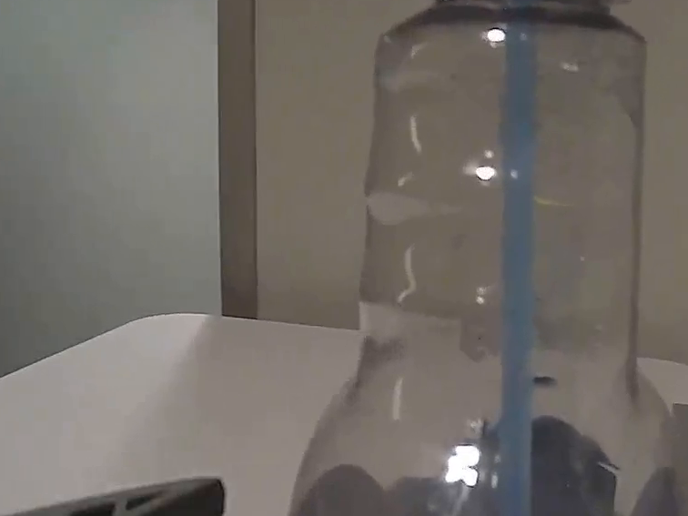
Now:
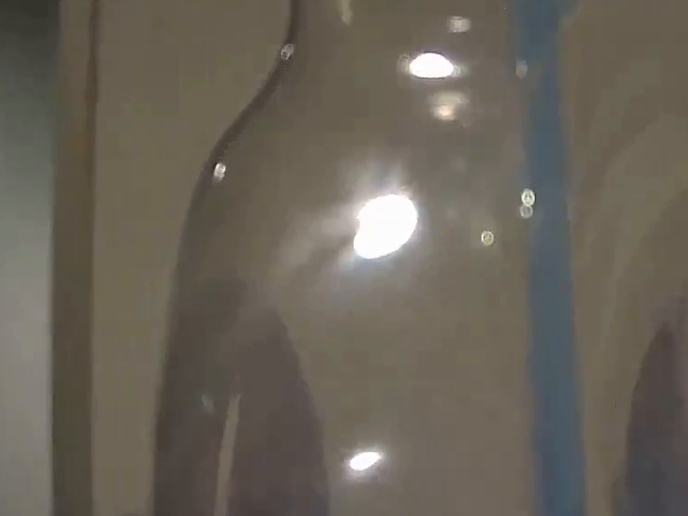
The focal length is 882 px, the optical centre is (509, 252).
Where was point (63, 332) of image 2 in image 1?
[230, 69]
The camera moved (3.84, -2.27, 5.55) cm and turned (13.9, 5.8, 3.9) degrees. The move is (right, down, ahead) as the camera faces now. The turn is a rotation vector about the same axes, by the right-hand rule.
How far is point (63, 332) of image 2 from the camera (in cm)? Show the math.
In image 1: (230, 69)
Lens distortion: too large to triangulate
Depth by eye ≈ 73.1 cm
